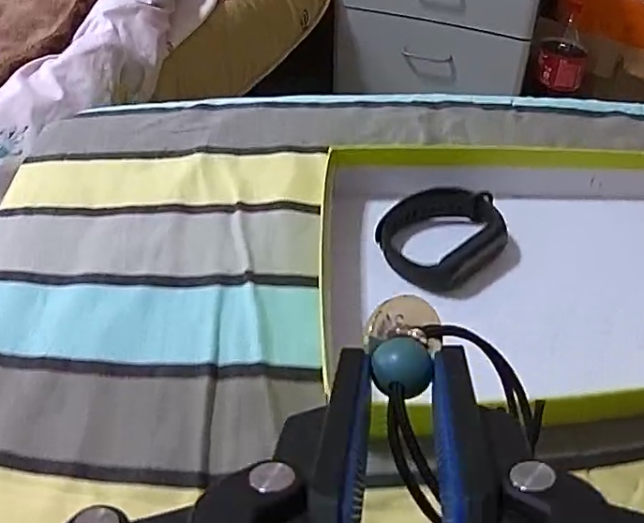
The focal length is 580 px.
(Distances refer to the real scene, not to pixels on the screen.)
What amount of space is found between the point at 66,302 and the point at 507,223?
238 mm

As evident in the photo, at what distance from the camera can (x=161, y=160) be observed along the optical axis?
0.349 meters

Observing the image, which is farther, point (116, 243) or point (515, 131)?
point (515, 131)

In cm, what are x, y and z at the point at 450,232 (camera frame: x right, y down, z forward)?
(6.8, -1.5, 30.0)

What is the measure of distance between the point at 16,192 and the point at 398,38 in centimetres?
88.1

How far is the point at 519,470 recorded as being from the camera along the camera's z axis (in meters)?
0.076

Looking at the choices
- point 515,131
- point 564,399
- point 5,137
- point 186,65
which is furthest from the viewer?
point 186,65

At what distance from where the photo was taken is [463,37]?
3.263 feet

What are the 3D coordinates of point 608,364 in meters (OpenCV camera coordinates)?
(0.131, 0.050, 0.242)

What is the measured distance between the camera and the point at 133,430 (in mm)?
229

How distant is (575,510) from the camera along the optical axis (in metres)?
0.066

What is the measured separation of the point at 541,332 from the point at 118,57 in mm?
526

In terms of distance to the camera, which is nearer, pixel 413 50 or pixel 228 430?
pixel 228 430

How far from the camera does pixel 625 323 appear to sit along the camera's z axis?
255 mm

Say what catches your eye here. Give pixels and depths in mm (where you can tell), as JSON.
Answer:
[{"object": "striped tablecloth-covered table", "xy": [108, 321], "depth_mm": 266}, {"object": "black silicone fitness band", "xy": [445, 239]}, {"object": "black cord necklace", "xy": [403, 370]}]

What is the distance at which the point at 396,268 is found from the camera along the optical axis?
27.7 cm

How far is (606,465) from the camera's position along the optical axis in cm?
21.0
